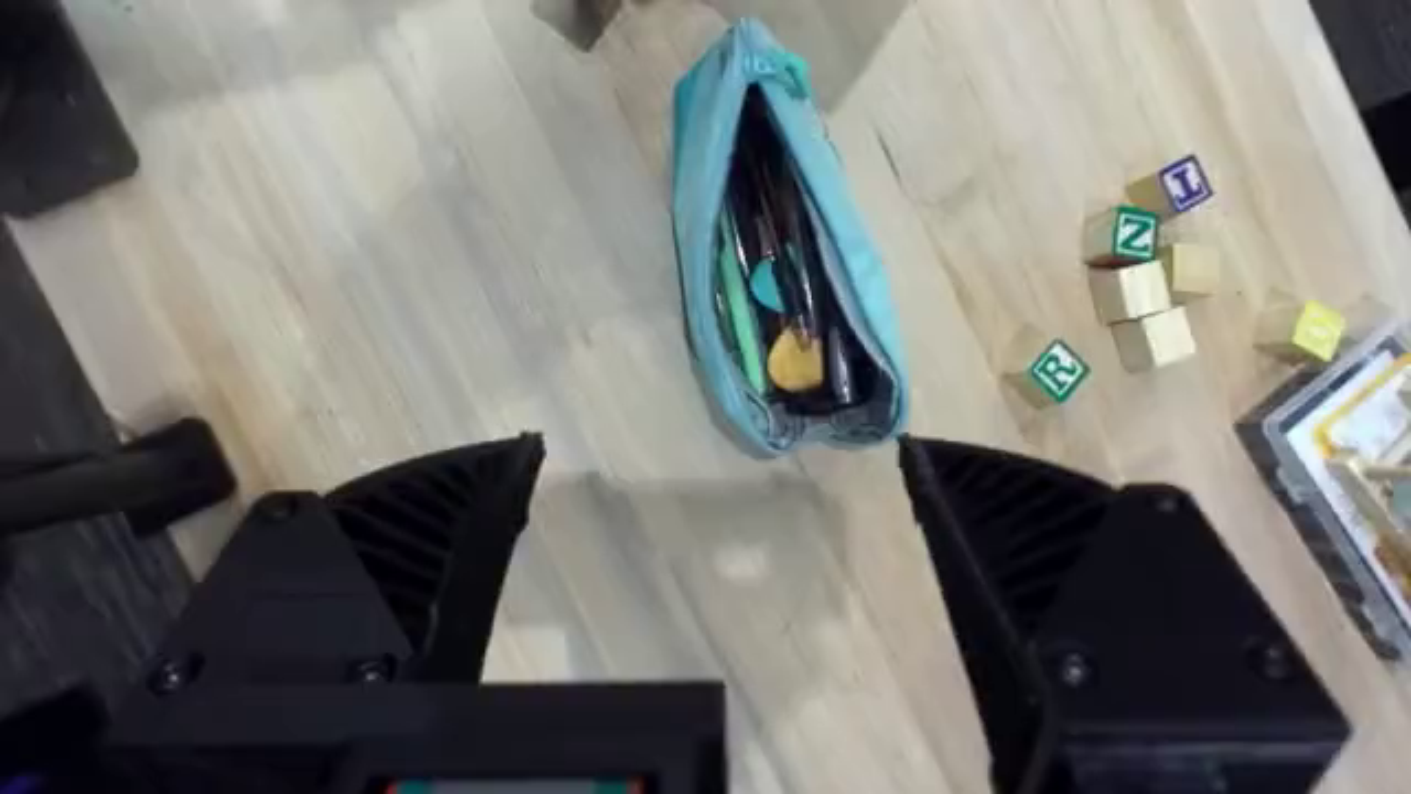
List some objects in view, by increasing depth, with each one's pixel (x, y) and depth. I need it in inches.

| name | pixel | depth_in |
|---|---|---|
| black pen | [781, 197] | 17.1 |
| blue pencil case | [770, 237] | 17.3 |
| green pen | [744, 323] | 17.6 |
| wooden letter block | [1046, 373] | 18.3 |
| wooden letter block | [1118, 237] | 18.7 |
| wooden letter block | [1136, 292] | 18.7 |
| wooden letter block | [1156, 340] | 18.8 |
| wooden letter block | [1191, 270] | 19.0 |
| wooden letter block | [1182, 186] | 19.0 |
| wooden letter block | [1308, 331] | 19.4 |
| clear plastic box | [1376, 609] | 19.7 |
| wooden letter block | [1368, 316] | 20.9 |

